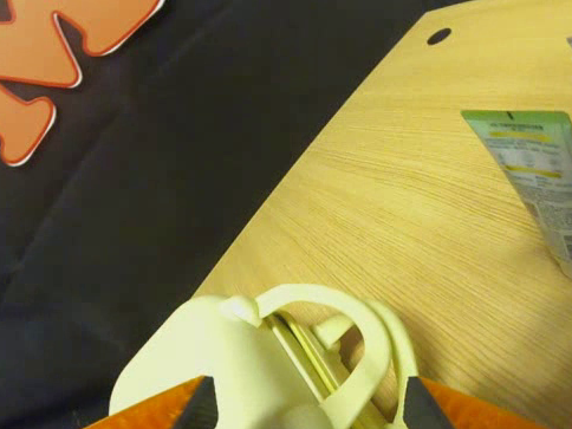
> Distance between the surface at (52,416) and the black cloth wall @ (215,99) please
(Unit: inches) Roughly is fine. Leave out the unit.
36
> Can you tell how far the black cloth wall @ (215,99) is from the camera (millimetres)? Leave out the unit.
647
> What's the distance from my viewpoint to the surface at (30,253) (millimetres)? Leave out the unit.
601
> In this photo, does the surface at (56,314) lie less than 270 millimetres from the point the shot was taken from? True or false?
False
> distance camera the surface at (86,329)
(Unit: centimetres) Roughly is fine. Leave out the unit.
69
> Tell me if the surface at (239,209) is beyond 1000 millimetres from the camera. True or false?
False
